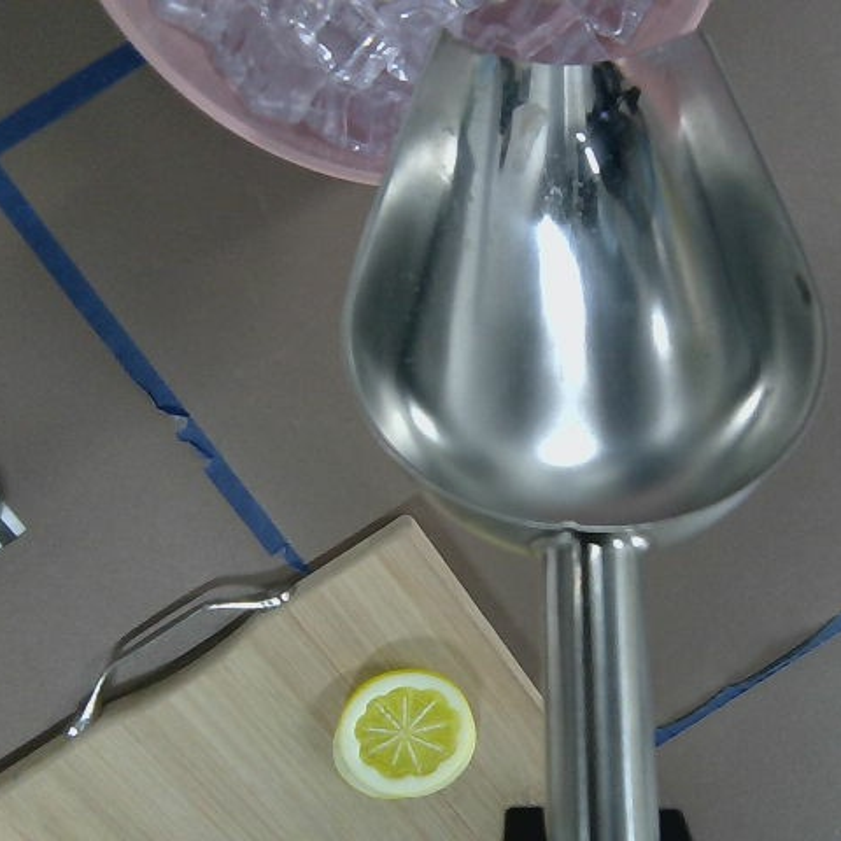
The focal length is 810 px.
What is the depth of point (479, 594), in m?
0.390
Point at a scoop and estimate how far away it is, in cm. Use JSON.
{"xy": [584, 325], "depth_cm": 12.0}
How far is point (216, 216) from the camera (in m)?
0.329
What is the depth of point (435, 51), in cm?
12.5
